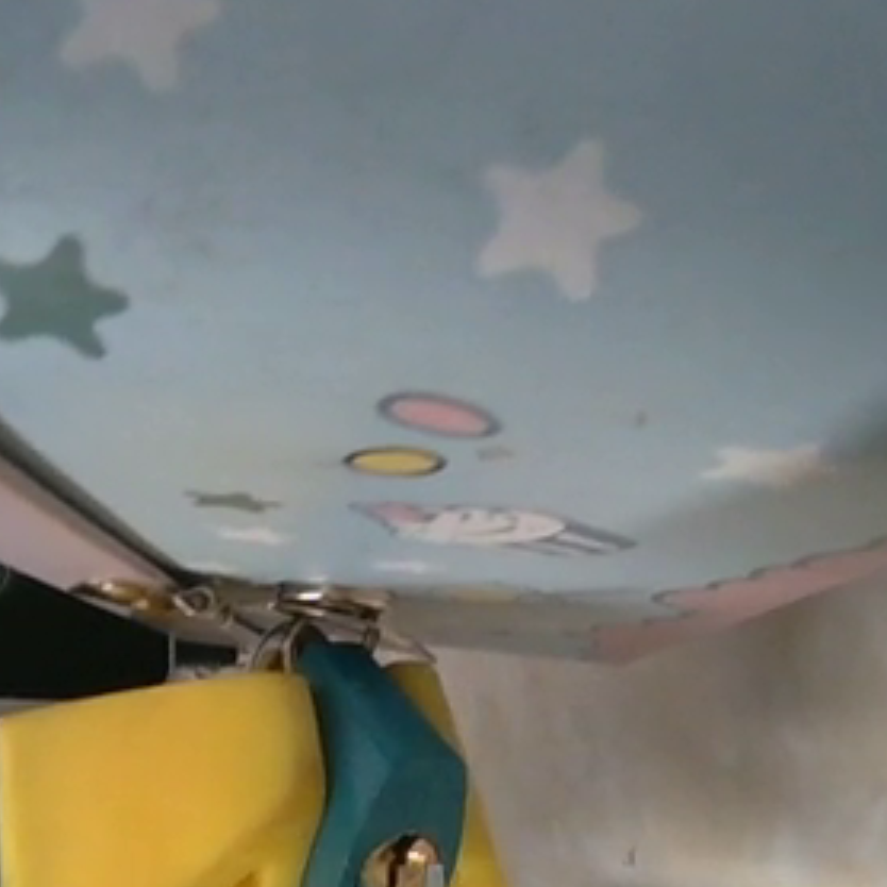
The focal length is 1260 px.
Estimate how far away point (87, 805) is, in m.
0.12
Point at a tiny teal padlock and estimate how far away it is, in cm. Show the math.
Position in the image: (368, 764)
Edge pixels: (328, 795), (468, 794)
Size in the image = √((468 − 328)² + (795 − 794)²) = 140 px
Actual size ≈ 1.3 cm
Distance from the camera = focal length × actual size / size in the image = 1260 × 1.3 / 140 = 11.7 cm
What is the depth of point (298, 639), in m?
0.13
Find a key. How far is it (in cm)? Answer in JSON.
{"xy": [435, 885], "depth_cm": 11.8}
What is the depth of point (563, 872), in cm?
33.0
